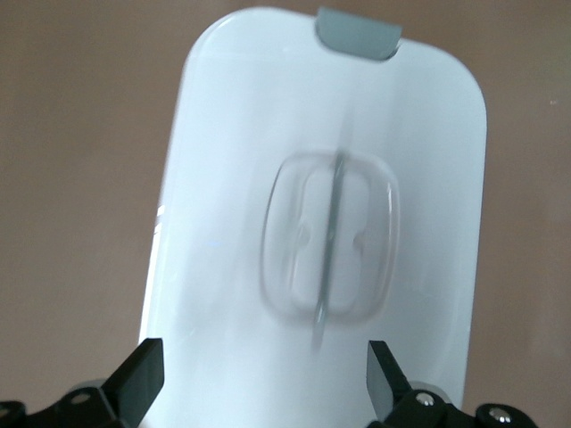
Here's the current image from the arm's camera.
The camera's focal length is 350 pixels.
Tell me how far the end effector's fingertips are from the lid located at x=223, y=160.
14.4 cm
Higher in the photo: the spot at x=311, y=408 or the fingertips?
the fingertips
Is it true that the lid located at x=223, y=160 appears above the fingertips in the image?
yes
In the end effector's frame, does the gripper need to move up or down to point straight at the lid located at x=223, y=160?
up
